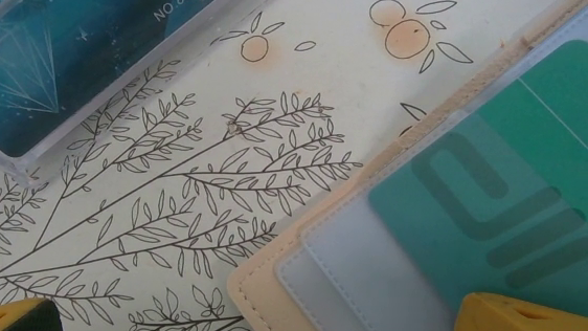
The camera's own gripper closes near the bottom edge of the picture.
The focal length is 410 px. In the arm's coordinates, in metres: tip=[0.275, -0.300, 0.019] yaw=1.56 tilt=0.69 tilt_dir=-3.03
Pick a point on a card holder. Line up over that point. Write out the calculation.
Card holder: at (337, 279)
Where the gripper would land: (262, 311)
Gap right in the picture ≈ 0.019 m
Gap up in the picture ≈ 0.008 m
Picture right, in the arm's axes = (cos(yaw), sin(yaw)) = (cos(1.56), sin(1.56)) = (0.011, 1.000)
Picture up, in the arm's axes = (-sin(yaw), cos(yaw)) = (-1.000, 0.011)
Move = gap right · picture right + gap up · picture up = 0.019 · (0.011, 1.000) + 0.008 · (-1.000, 0.011) = (-0.008, 0.019) m
New position = tip + move = (0.275, -0.300) + (-0.008, 0.019) = (0.267, -0.281) m
Length of the move = √((-0.008)² + 0.019²) = 0.021 m
Lined up before moving (within 0.02 m)? 0.021 ≥ 0.02, so no
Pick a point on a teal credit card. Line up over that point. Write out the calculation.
Teal credit card: at (504, 195)
Where the gripper would land: (262, 311)
Gap right in the picture ≈ 0.056 m
Gap up in the picture ≈ 0.026 m
Picture right, in the arm's axes = (cos(yaw), sin(yaw)) = (cos(1.56), sin(1.56)) = (0.011, 1.000)
Picture up, in the arm's axes = (-sin(yaw), cos(yaw)) = (-1.000, 0.011)
Move = gap right · picture right + gap up · picture up = 0.056 · (0.011, 1.000) + 0.026 · (-1.000, 0.011) = (-0.025, 0.056) m
New position = tip + move = (0.275, -0.300) + (-0.025, 0.056) = (0.250, -0.244) m
Length of the move = √((-0.025)² + 0.056²) = 0.061 m
Lined up before moving (within 0.02 m)? 0.061 ≥ 0.02, so no
